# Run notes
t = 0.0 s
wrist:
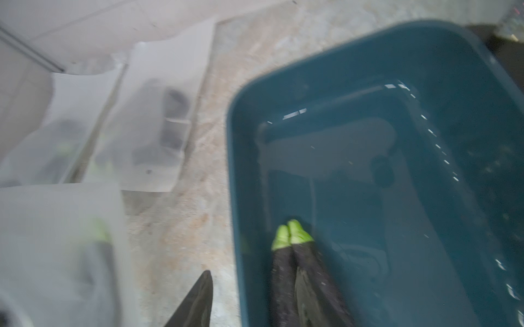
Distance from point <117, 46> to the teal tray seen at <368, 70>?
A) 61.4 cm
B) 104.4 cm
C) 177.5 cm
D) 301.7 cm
A)
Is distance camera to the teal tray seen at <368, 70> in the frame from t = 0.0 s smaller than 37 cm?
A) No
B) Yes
B)
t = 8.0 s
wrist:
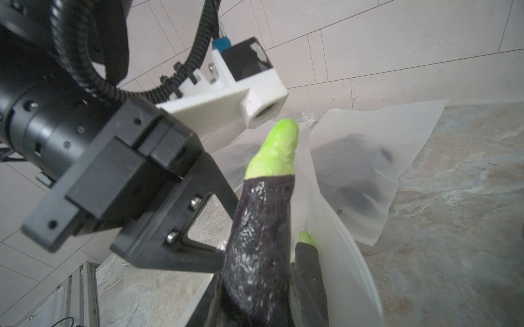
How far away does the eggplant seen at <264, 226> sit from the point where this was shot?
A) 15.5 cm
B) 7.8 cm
B)
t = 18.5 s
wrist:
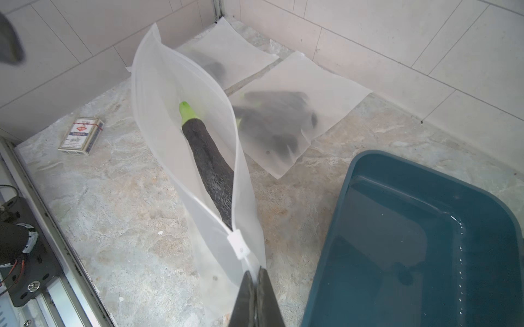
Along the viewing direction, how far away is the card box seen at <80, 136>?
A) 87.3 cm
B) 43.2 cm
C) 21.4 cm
B)
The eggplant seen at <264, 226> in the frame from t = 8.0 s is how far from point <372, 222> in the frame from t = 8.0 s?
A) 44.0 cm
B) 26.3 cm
B)
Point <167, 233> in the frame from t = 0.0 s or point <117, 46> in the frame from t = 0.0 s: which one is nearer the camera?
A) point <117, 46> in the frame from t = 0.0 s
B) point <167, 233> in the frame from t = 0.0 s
B)
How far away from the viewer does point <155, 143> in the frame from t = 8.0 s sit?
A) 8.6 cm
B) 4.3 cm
A)
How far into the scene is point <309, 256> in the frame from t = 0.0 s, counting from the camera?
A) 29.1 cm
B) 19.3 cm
B)
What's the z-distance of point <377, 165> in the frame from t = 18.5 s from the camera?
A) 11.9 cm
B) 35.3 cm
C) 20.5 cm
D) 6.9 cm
B)
